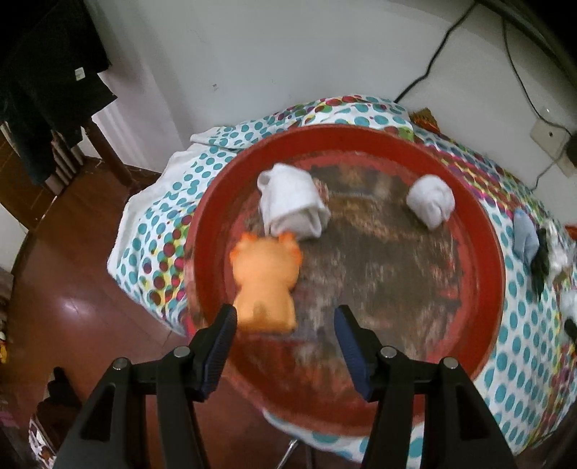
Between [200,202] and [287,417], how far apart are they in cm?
19.0

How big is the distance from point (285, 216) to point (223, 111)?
0.525m

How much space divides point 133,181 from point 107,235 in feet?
1.504

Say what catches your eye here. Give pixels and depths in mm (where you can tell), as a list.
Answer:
- orange toy (265, 284): 153 mm
- rolled white cloth (292, 205): 174 mm
- round red tray (483, 260)

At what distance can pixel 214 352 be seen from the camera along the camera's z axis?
0.257 ft

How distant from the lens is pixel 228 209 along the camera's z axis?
22.7 centimetres

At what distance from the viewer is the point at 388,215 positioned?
0.735 feet

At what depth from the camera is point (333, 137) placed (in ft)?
0.841

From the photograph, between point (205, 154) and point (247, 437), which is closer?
point (205, 154)

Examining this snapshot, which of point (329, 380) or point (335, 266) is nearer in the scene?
point (329, 380)

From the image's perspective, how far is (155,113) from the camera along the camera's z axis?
0.606 metres

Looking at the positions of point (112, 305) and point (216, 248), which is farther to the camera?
point (112, 305)

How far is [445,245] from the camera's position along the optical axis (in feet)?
0.666

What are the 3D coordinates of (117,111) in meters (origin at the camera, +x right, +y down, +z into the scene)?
(-0.772, -0.637, 0.653)

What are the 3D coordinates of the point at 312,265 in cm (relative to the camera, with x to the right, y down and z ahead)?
(2.6, 1.5, 20.2)

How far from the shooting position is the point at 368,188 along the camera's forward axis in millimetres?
242

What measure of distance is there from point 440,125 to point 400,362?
0.453 m

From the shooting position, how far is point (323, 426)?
0.108 meters
